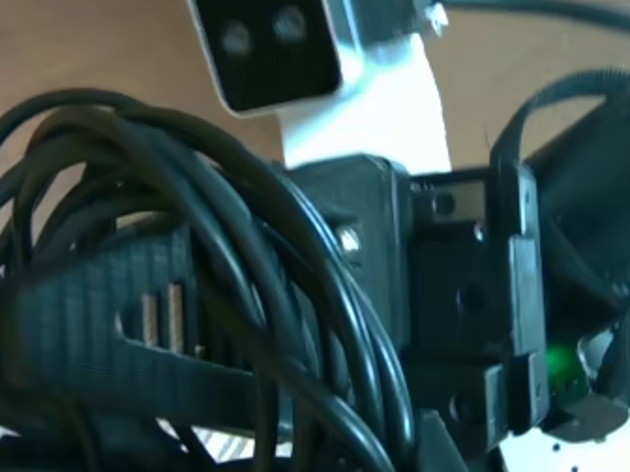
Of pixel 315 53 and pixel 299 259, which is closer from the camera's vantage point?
pixel 299 259

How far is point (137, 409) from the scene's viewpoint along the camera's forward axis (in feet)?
0.34

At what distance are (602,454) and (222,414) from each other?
35.4cm

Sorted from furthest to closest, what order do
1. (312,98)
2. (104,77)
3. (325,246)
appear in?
(104,77)
(312,98)
(325,246)

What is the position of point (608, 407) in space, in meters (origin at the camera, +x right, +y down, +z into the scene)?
(0.116, 0.068, 0.228)

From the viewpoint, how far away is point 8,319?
0.304 feet

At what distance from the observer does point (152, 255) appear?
0.336 ft

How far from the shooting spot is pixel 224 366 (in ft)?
0.36

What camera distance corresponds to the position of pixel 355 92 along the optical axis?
0.520 ft

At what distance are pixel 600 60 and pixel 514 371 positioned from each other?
2.541 feet

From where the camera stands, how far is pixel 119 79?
1.990ft

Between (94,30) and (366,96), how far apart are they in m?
0.53

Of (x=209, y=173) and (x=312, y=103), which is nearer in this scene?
(x=209, y=173)

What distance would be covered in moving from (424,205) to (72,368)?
0.275 feet

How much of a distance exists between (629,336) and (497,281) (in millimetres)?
116

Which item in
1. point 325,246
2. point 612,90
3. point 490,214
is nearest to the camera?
point 325,246

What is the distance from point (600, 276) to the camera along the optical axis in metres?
0.20

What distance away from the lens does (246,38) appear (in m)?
0.16

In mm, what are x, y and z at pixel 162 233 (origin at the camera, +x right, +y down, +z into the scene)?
(-25, -1, 104)

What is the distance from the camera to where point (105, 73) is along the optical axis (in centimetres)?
59.1

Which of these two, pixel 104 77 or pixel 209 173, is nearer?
pixel 209 173

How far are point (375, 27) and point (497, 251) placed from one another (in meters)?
0.07

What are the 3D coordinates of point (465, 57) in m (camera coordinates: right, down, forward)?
(0.205, -0.243, 0.801)
